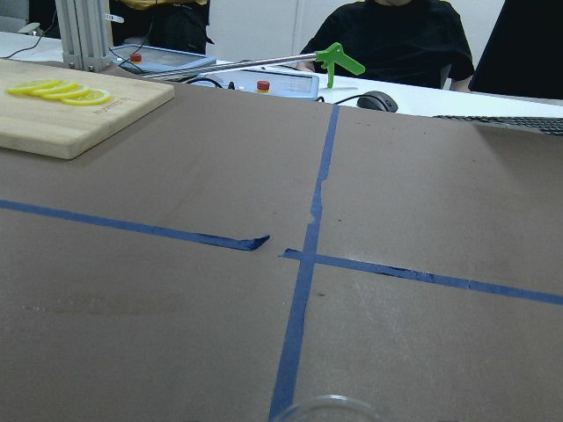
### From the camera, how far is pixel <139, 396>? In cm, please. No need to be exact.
19

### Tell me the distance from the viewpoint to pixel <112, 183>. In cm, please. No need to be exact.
36

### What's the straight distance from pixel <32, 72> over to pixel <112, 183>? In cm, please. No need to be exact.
33

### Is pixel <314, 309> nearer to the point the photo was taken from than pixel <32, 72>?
yes

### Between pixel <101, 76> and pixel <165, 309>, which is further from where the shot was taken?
pixel <101, 76>

